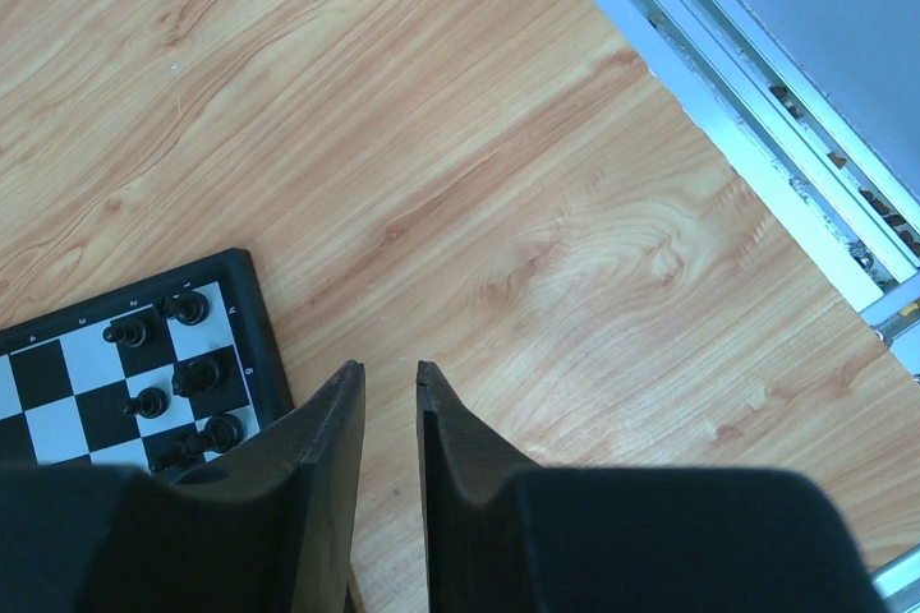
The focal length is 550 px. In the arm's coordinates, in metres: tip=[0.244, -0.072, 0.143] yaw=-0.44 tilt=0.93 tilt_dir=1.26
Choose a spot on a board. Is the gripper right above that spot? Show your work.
Board: pixel (12, 399)
Going straight down, the gripper lands at: (441, 356)
Error right in the picture: about -0.231 m
Error up in the picture: about -0.026 m
Picture right, in the arm's axes = (cos(yaw), sin(yaw)) = (cos(-0.44), sin(-0.44)) = (0.905, -0.426)
Picture up, in the arm's axes = (-sin(yaw), cos(yaw)) = (0.426, 0.905)
Move = error right * picture right + error up * picture up = -0.231 * (0.905, -0.426) + (-0.026) * (0.426, 0.905) = (-0.220, 0.075) m
New position = tip + move = (0.244, -0.072) + (-0.220, 0.075) = (0.024, 0.003) m
Distance to move = sqrt((-0.220)^2 + 0.075^2) = 0.232 m
Lined up (within 0.02 m)? 0.232 >= 0.02, so no
